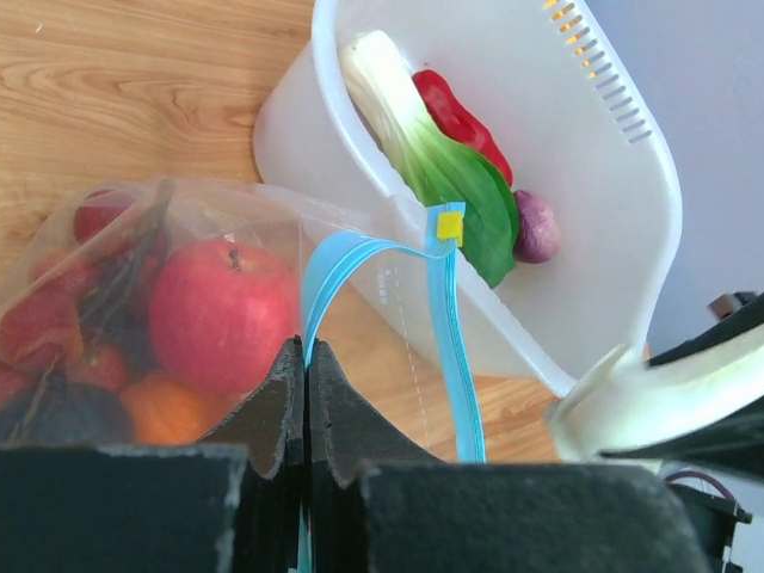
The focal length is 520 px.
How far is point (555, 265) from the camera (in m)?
0.50
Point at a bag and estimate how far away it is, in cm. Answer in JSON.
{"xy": [36, 287], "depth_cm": 29.0}
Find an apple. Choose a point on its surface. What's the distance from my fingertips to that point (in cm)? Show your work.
Where the fingertips would meet: at (307, 352), depth: about 14.9 cm
Apple: at (221, 310), depth: about 22.8 cm
Ahead = object depth - fingertip depth = 22.8 - 14.9 = 7.9 cm
Right of the fingertips: about -3.9 cm
Down from the fingertips: about -0.9 cm
Straight-line distance = sqrt(ahead^2 + right^2 + down^2) = sqrt(7.9^2 + (-3.9)^2 + (-0.9)^2) = 8.9 cm
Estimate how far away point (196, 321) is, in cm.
22.9
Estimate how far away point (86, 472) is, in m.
0.03
